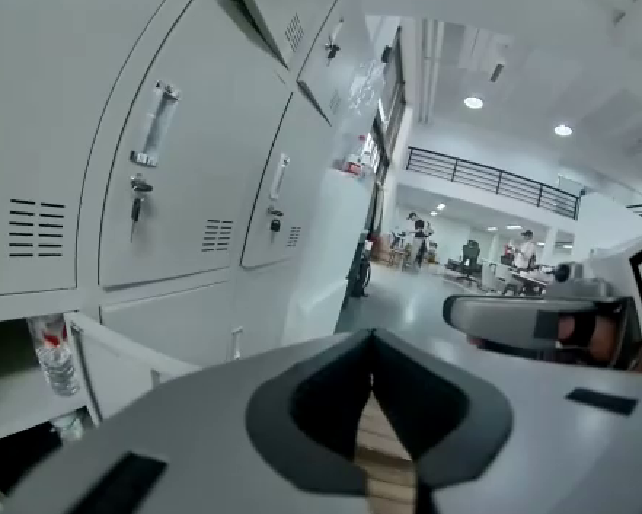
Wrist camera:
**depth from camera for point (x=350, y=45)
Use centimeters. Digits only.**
52

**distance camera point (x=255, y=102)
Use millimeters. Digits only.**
360

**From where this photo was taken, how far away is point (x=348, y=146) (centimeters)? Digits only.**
88

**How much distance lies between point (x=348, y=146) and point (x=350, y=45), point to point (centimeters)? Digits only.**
42

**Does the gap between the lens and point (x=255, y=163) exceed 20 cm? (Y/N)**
Y

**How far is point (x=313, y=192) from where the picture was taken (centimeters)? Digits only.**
72

